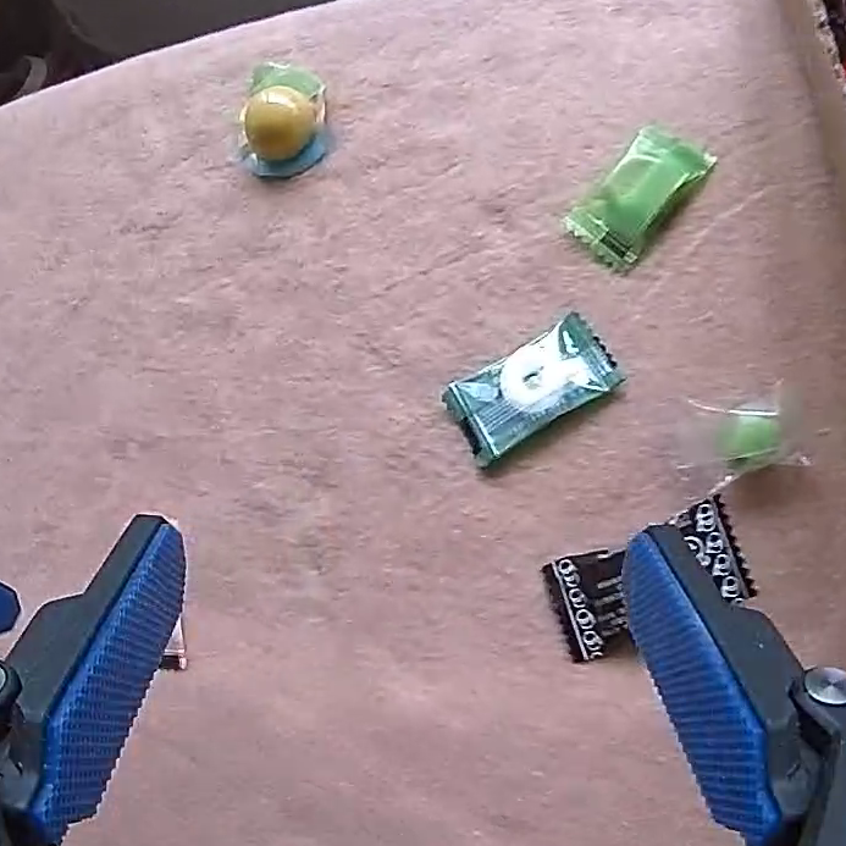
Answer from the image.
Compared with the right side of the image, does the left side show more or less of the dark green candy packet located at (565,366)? Less.
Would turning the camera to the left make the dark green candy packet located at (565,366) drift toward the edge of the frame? Yes.
